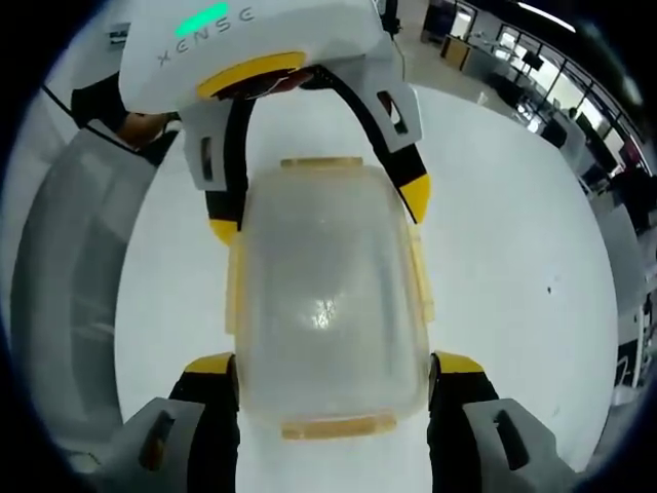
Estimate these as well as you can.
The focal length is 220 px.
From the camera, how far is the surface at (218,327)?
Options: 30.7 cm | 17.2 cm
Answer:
17.2 cm
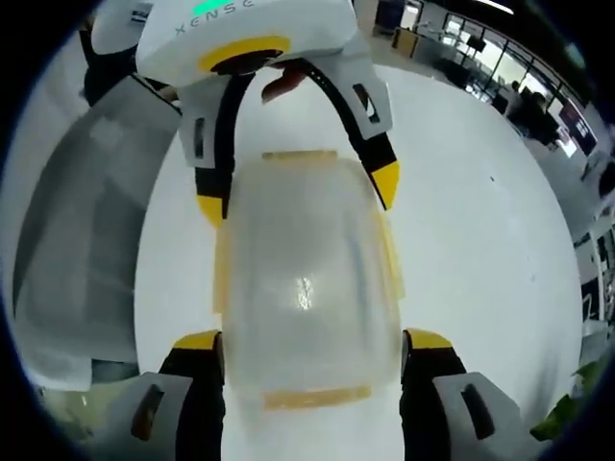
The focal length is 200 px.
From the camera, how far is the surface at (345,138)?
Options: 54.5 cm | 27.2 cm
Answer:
27.2 cm
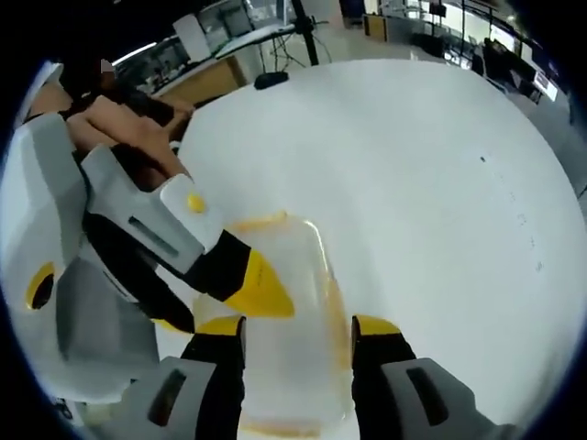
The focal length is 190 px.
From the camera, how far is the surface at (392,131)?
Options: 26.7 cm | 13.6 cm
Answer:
26.7 cm
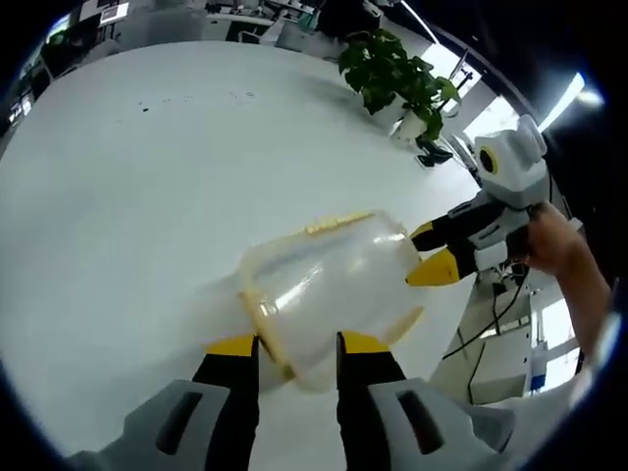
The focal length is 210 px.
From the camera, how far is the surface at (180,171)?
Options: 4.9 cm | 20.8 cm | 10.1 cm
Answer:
20.8 cm
